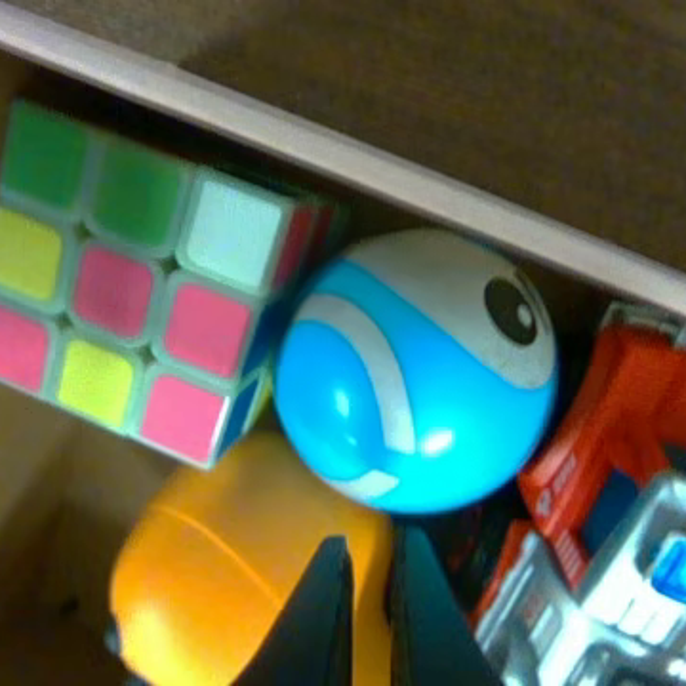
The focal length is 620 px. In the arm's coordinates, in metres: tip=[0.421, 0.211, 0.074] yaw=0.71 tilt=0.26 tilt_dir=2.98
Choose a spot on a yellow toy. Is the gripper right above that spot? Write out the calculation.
Yellow toy: at (239, 521)
Where the gripper would land: (369, 514)
Error right in the picture ≈ -0.027 m
Error up in the picture ≈ -0.007 m
Picture right, in the arm's axes = (cos(yaw), sin(yaw)) = (cos(0.71), sin(0.71)) = (0.758, 0.652)
Picture up, in the arm's axes = (-sin(yaw), cos(yaw)) = (-0.652, 0.758)
Move = error right * picture right + error up * picture up = -0.027 * (0.758, 0.652) + (-0.007) * (-0.652, 0.758) = (-0.016, -0.023) m
New position = tip + move = (0.421, 0.211) + (-0.016, -0.023) = (0.405, 0.188) m
Length of the move = sqrt((-0.016)^2 + (-0.023)^2) = 0.028 m
Lined up (within 0.02 m)? 0.028 >= 0.02, so no
